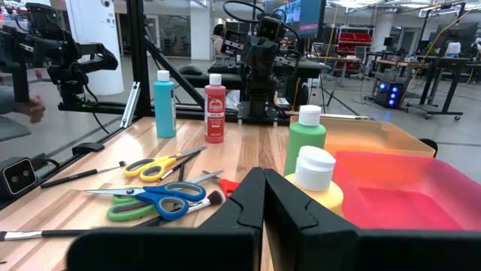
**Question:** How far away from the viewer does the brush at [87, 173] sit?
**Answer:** ~17.1 inches.

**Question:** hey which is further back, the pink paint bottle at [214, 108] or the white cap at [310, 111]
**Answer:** The pink paint bottle.

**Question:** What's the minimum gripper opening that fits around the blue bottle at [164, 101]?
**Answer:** ~1.8 inches.

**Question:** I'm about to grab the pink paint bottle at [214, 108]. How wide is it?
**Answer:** ~1.9 inches.

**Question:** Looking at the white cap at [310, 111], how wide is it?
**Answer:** ~1.0 inches.

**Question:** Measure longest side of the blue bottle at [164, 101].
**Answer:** ~6.4 inches.

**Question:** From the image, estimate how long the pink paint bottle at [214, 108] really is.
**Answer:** ~6.4 inches.

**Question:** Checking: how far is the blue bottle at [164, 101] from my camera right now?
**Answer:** ~23.0 inches.

